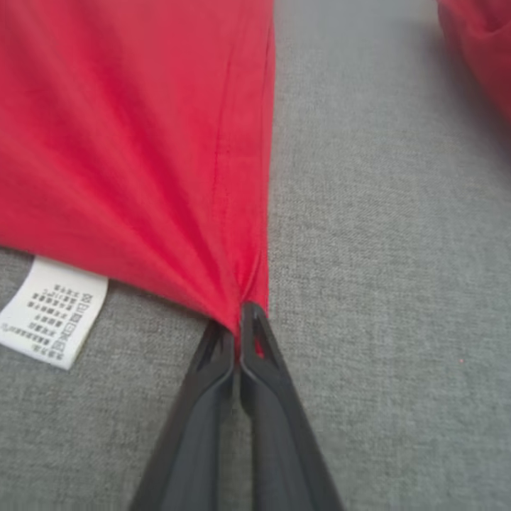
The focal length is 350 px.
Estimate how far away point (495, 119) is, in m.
0.165
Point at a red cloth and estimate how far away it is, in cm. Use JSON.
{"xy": [50, 123], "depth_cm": 12.2}
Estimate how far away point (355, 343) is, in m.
0.104
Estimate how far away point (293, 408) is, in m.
0.066
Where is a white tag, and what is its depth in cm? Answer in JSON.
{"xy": [41, 325], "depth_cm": 9.7}
